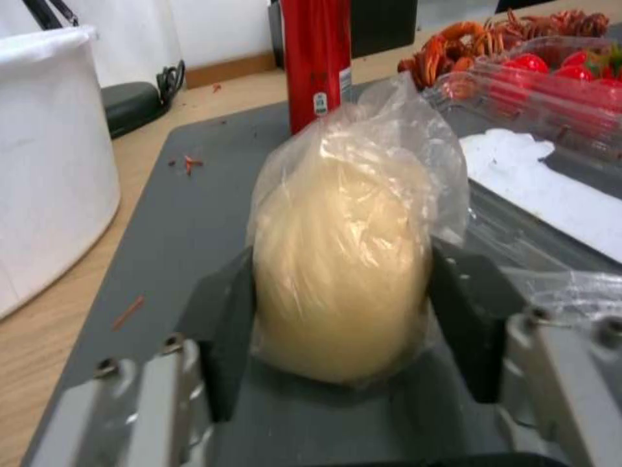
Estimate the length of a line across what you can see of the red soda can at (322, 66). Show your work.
True size ≈ 5.2 cm
Edges: (285, 66), (350, 66)
Apparent size = 350 - 285 = 65 px
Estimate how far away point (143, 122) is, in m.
0.41
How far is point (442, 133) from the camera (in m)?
0.12
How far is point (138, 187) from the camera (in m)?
0.27
